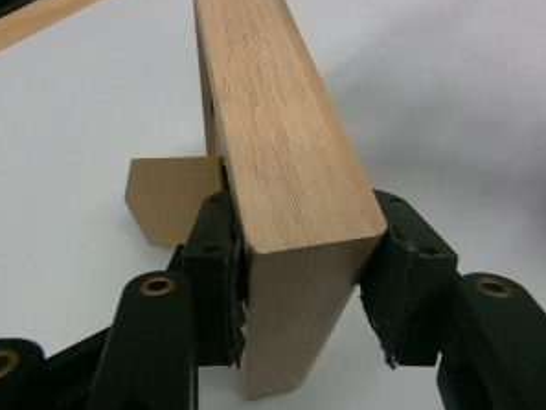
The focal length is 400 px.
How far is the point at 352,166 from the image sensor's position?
2.91 inches

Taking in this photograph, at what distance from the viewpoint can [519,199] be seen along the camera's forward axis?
0.722ft

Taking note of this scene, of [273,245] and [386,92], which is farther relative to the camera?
[386,92]

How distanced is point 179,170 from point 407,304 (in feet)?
0.405

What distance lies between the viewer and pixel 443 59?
0.960 feet

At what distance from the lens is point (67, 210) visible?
225 millimetres

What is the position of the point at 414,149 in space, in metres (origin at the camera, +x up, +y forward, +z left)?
(0.033, 0.244, -0.086)

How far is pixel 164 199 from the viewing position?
0.184 metres

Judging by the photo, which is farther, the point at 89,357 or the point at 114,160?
the point at 114,160

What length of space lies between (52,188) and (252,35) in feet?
0.628

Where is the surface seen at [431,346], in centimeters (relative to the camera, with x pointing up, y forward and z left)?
(-2.5, 7.1, -2.8)

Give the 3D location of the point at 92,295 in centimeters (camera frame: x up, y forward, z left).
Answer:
(-4.5, 19.5, 9.0)

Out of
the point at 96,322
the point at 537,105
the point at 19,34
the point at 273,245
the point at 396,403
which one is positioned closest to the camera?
the point at 273,245

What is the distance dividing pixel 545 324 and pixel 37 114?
1.013 feet

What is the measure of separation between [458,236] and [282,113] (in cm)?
16.2

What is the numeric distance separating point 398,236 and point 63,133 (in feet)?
0.843

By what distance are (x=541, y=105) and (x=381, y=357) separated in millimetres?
204

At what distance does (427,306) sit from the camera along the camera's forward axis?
68mm

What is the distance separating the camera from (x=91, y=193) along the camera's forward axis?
232mm

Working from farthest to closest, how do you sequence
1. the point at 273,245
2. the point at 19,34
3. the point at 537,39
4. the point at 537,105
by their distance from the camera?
the point at 19,34 > the point at 537,39 > the point at 537,105 > the point at 273,245

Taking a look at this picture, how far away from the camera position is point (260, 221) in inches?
2.54

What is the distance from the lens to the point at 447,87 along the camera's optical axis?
10.86 inches

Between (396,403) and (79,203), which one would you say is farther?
(79,203)
